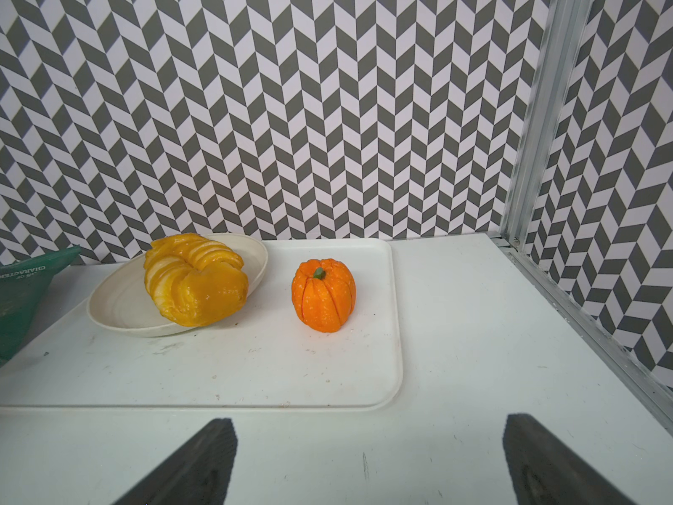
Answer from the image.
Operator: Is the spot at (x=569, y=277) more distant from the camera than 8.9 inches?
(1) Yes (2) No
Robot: 1
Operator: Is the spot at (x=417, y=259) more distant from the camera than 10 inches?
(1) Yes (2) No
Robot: 1
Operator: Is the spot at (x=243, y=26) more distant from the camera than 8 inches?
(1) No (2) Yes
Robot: 2
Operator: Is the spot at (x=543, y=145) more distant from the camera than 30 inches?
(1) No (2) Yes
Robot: 1
